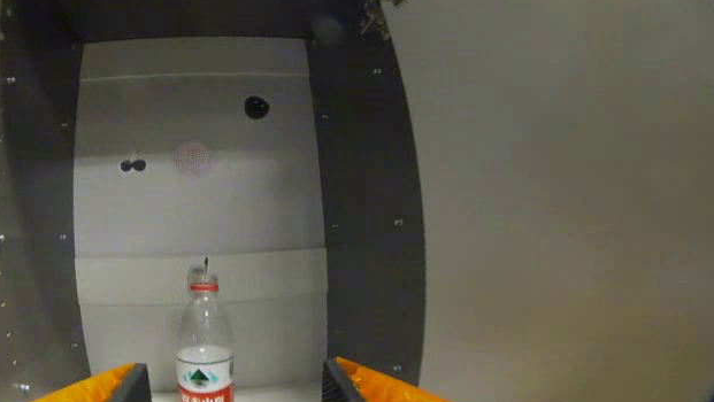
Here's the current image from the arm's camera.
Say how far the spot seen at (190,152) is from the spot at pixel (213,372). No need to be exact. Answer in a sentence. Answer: Going straight from the spot seen at (190,152) to the spot at pixel (213,372) covers 13 inches.
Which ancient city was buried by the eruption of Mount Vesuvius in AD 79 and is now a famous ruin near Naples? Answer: Pompeii was buried by the eruption of Mount Vesuvius in AD 79.
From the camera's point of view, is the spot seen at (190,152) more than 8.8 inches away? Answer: Yes.
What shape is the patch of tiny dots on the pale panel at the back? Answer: Round, like a circle
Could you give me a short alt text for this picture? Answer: Clear plastic bottle between orange-tipped gripper fingers
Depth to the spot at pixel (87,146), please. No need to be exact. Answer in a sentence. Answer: Judging by eye, the spot at pixel (87,146) is 15 inches from the camera.
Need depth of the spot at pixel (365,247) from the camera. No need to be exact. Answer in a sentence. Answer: Judging by eye, the spot at pixel (365,247) is 16 inches from the camera.
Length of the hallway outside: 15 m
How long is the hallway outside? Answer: 15 m
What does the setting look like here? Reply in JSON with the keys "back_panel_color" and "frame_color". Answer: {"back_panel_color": "light grey", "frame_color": "dark grey"}
